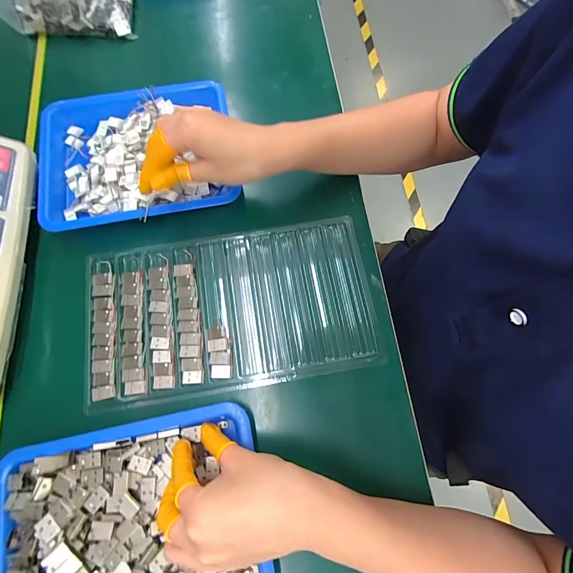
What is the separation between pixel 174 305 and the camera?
1.061ft

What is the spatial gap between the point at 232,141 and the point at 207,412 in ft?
0.778

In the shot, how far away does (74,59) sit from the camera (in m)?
0.471

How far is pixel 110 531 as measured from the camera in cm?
25.0

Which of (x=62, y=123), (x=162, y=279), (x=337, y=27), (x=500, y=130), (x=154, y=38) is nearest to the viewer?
(x=500, y=130)

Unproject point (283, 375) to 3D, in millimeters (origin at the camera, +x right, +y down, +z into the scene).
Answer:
(-3, 88, 308)

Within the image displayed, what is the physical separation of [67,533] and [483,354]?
13.54 inches

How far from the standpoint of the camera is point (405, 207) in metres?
1.187

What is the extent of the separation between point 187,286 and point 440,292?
0.241 metres

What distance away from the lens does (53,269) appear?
0.333 metres

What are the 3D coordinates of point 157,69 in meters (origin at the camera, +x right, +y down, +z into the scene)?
(-0.199, -0.334, 0.482)

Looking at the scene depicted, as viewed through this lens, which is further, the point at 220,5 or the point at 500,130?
the point at 220,5

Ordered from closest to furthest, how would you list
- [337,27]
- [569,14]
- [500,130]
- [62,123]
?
[569,14]
[500,130]
[62,123]
[337,27]

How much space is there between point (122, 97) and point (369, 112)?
29.2cm

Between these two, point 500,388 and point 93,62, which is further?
point 93,62

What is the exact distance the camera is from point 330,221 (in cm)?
35.2

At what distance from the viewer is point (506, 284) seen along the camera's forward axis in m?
0.197

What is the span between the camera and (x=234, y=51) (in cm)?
44.4

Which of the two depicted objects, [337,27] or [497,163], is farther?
[337,27]

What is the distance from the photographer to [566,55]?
0.186 meters

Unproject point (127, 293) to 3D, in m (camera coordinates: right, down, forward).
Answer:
(-0.166, 0.007, 0.326)

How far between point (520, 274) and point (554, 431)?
9.1 cm

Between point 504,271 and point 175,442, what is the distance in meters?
0.291
